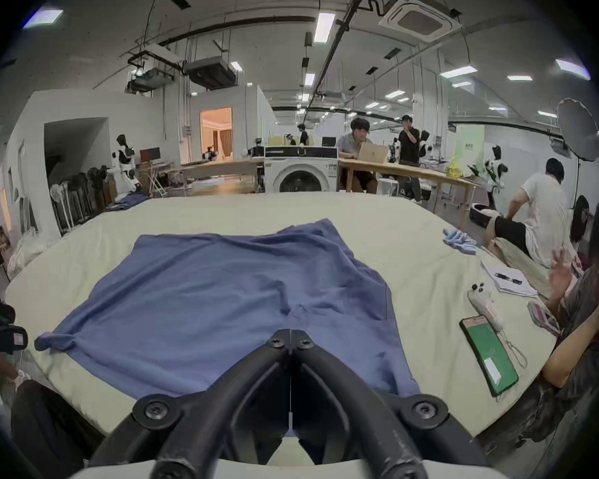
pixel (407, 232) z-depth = 611 millimetres
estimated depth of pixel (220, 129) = 5431 millimetres
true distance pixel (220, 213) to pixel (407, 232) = 713 millimetres
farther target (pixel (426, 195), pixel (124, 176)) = Pixel (426, 195)
